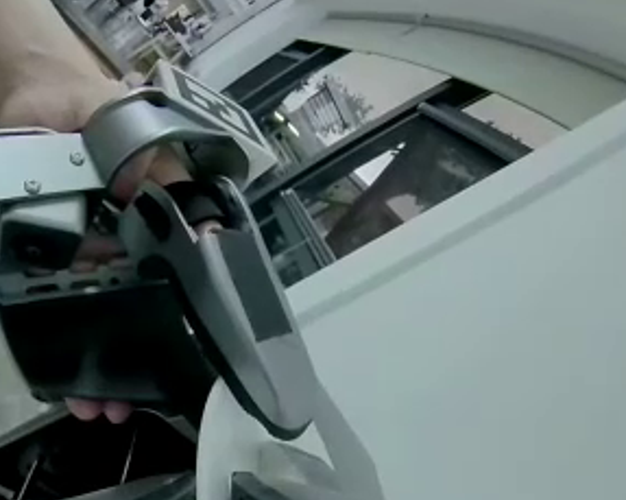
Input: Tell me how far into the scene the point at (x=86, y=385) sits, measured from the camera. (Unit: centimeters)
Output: 9.8 cm
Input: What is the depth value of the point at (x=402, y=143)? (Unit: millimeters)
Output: 1574 mm
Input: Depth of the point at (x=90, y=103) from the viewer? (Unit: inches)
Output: 4.6 in
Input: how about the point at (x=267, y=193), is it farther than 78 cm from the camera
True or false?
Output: True
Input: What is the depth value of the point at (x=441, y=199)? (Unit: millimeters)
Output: 1240 mm
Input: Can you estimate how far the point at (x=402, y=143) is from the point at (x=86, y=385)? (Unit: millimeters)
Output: 1651 mm
